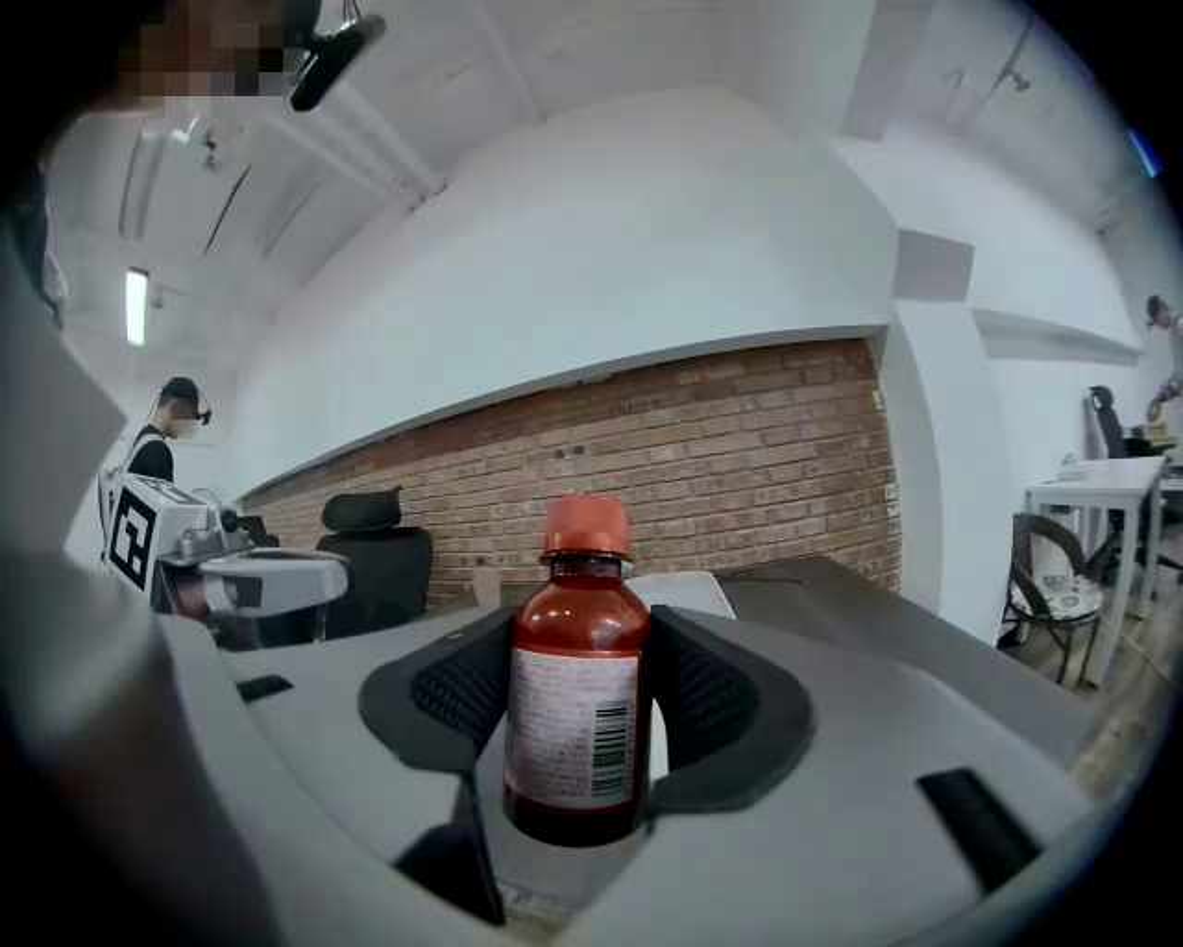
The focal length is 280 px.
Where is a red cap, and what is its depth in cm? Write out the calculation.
Location: (581, 524)
Edges: (545, 523), (626, 527)
Span in the image = √((626 − 545)² + (527 − 523)²) = 81 px
Real span ≈ 2.8 cm
Distance from the camera = focal length × real span / span in the image = 280 × 2.8 / 81 = 9.7 cm
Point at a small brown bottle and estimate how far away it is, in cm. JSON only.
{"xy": [573, 668], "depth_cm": 6.9}
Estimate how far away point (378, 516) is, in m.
0.84
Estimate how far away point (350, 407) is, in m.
1.13
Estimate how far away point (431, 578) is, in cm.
111.2
